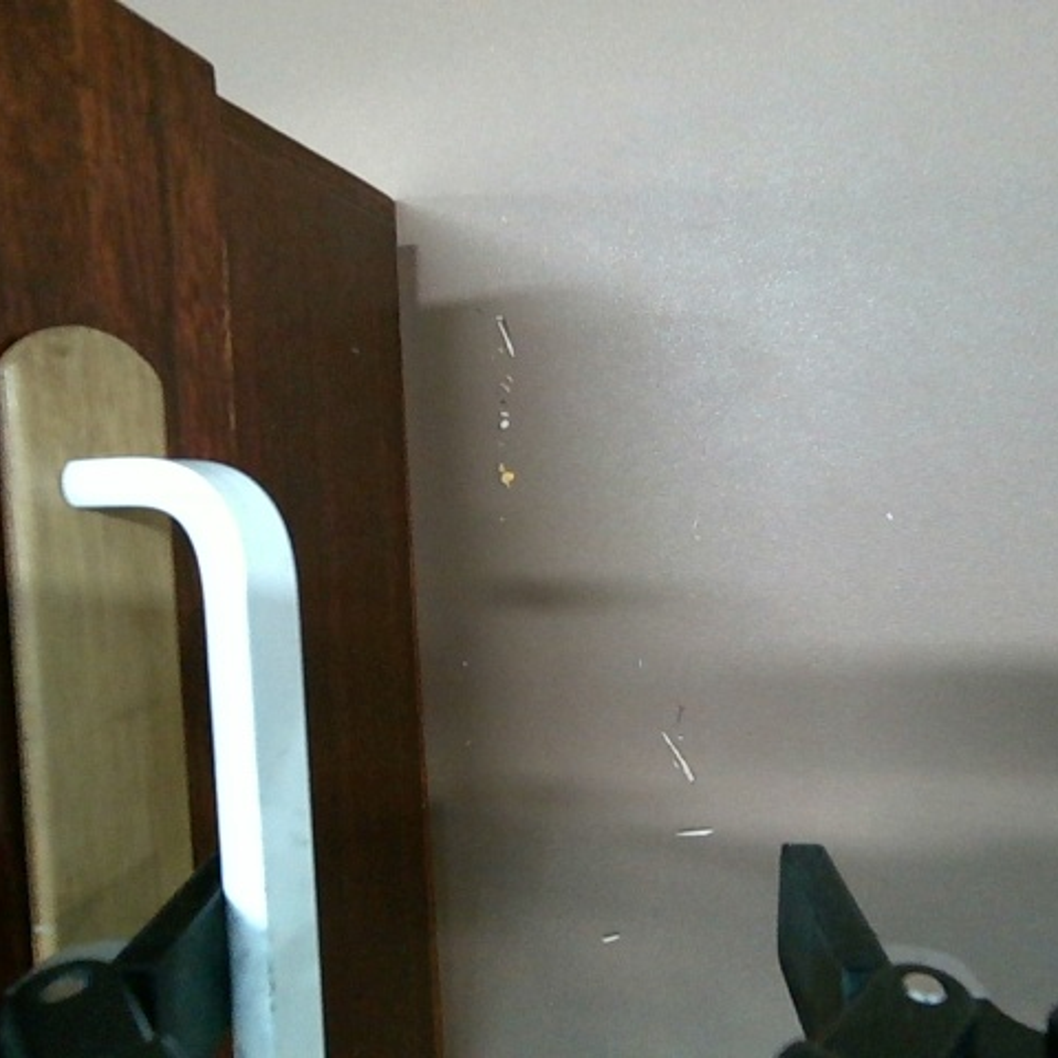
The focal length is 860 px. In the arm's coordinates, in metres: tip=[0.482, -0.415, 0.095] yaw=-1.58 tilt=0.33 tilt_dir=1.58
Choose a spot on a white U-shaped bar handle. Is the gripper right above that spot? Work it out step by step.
White U-shaped bar handle: at (250, 750)
Spot straight below the gripper: (661, 710)
Offset right in the picture ≈ -0.022 m
Offset up in the picture ≈ 0.036 m (as if seen from straight overhead; perspective puts the point's pixel below the landing spot)
Picture right, in the arm's axes = (cos(yaw), sin(yaw)) = (cos(-1.58), sin(-1.58)) = (-0.009, -1.000)
Picture up, in the arm's axes = (-sin(yaw), cos(yaw)) = (1.000, -0.009)
Move = offset right × picture right + offset up × picture up = -0.022 × (-0.009, -1.000) + 0.036 × (1.000, -0.009) = (0.036, 0.022) m
Goal = tip + move = (0.482, -0.415) + (0.036, 0.022) = (0.518, -0.393) m
Distance to move = √(0.036² + 0.022²) = 0.042 m
Lined up (within 0.02 m)? 0.042 ≥ 0.02, so no
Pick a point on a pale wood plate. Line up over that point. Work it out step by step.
Pale wood plate: at (95, 662)
Spot straight below the gripper: (661, 710)
Offset right in the picture ≈ -0.058 m
Offset up in the picture ≈ 0.045 m
Picture right, in the arm's axes = (cos(yaw), sin(yaw)) = (cos(-1.58), sin(-1.58)) = (-0.009, -1.000)
Picture up, in the arm's axes = (-sin(yaw), cos(yaw)) = (1.000, -0.009)
Move = offset right × picture right + offset up × picture up = -0.058 × (-0.009, -1.000) + 0.045 × (1.000, -0.009) = (0.046, 0.058) m
Goal = tip + move = (0.482, -0.415) + (0.046, 0.058) = (0.528, -0.357) m
Distance to move = √(0.046² + 0.058²) = 0.074 m
Already lined up (within 0.02 m)? 0.074 ≥ 0.02, so no
